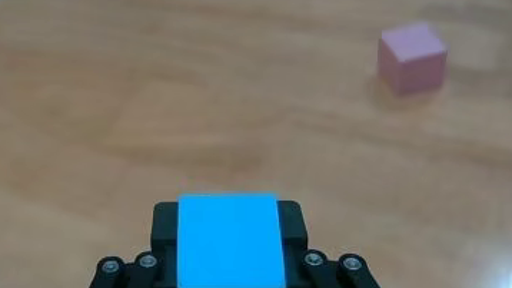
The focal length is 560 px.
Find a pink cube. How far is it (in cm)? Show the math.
Location: (414, 53)
Opposite edges: (378, 58), (445, 58)
Apparent size = 445 - 378 = 67 px
True size: about 4.0 cm
Distance = focal length * true size / apparent size = 560 * 4.0 / 67 = 33.4 cm
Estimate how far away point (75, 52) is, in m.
0.445
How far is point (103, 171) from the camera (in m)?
0.340
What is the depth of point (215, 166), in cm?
32.8
